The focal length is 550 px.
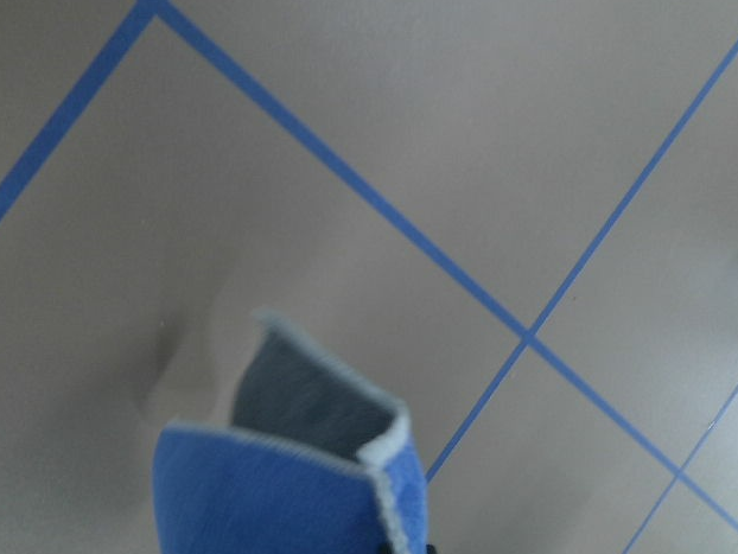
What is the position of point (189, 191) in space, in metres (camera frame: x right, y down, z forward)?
(-0.109, -0.052, 0.335)

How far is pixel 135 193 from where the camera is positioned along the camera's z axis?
0.321 meters

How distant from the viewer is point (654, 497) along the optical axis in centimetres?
73.1

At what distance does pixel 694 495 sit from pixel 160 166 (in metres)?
0.841

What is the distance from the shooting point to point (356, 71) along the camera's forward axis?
0.364m

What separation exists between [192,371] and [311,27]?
234mm

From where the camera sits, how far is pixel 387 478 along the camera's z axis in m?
0.176

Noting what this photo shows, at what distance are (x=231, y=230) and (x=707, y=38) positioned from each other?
18.94 inches

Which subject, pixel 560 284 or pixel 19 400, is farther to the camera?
pixel 560 284

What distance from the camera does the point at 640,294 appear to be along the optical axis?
0.585 metres

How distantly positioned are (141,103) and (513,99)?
0.894 feet

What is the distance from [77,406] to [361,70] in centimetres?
27.9

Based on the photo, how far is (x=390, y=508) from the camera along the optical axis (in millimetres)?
169

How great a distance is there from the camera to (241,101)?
13.17 inches

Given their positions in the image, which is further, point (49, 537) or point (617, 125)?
point (617, 125)

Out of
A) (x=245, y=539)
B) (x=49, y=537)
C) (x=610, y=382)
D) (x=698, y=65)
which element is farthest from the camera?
(x=610, y=382)

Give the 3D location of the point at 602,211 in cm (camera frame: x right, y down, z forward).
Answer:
(21.9, -6.1, 51.9)

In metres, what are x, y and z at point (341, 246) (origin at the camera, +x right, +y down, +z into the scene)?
(-0.020, -0.022, 0.396)

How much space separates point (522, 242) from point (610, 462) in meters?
0.338

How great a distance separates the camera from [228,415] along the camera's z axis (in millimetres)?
392

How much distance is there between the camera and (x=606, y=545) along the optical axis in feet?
2.318

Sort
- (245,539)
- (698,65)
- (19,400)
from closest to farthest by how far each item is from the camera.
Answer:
(245,539), (19,400), (698,65)

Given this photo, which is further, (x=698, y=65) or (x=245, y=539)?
(x=698, y=65)
